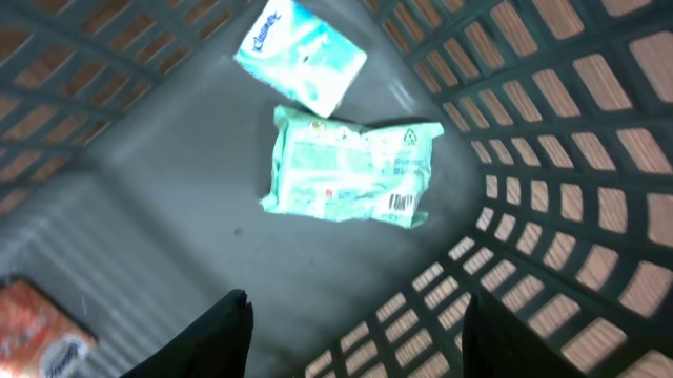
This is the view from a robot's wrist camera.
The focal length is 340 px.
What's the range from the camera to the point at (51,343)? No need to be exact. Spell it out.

two hundred forty-five millimetres

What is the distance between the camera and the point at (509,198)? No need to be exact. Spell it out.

two hundred thirty-four millimetres

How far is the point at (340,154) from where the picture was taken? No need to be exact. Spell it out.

two hundred thirty-nine millimetres

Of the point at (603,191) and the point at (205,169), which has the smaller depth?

the point at (603,191)

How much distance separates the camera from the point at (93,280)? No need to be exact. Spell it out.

two hundred sixty-seven millimetres

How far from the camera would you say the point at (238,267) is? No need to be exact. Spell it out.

two hundred seventy-four millimetres

